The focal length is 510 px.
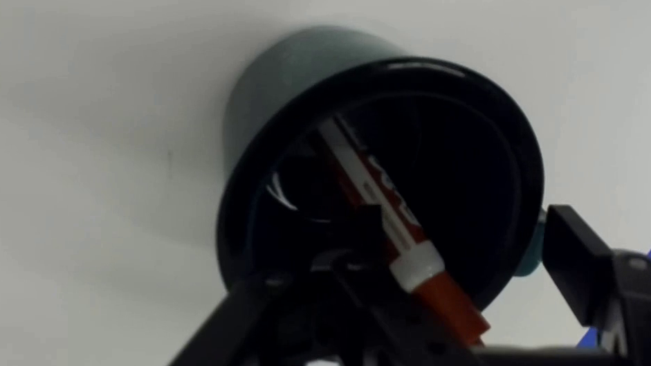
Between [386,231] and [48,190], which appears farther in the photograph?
[48,190]

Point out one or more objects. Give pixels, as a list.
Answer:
- sharpie (373, 194)

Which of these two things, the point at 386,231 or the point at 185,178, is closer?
the point at 386,231

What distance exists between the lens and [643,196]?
0.300 meters

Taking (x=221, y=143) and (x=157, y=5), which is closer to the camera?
(x=157, y=5)

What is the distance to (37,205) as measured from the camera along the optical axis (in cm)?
22.3

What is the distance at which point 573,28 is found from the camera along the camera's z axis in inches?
9.40

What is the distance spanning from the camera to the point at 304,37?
210 millimetres

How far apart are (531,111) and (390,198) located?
122 millimetres

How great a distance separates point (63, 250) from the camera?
23.3cm

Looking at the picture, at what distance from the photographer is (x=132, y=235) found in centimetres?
23.6

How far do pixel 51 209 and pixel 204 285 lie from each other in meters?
0.074

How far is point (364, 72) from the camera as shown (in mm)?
139

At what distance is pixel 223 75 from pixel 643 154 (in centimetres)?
24.3

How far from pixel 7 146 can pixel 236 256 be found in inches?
4.69

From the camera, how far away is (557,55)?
243 mm

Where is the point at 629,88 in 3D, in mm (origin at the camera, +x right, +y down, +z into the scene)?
(165, -52, 262)

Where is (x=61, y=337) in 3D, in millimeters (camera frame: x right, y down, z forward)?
(-123, 73, 252)
